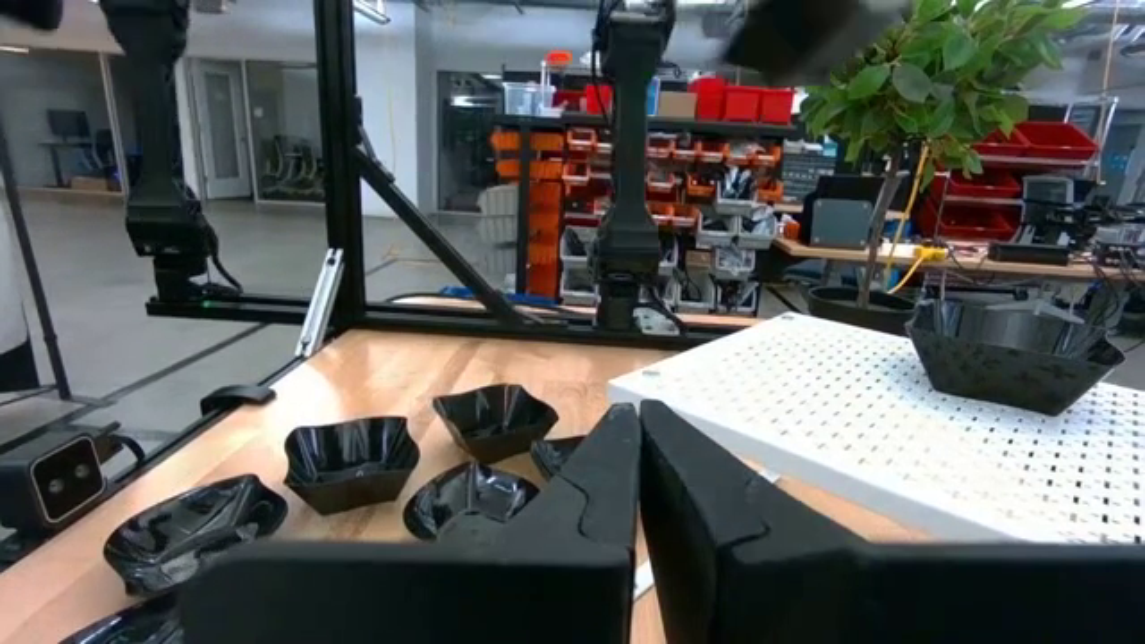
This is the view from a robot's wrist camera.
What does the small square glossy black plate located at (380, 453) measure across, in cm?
Something like 9.5 cm.
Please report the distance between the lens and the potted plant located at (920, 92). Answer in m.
Somewhere near 0.505 m.
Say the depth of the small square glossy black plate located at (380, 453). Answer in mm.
Roughly 442 mm from the viewpoint.
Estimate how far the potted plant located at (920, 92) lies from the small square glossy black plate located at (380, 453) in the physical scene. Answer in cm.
Roughly 55.3 cm in a straight line.
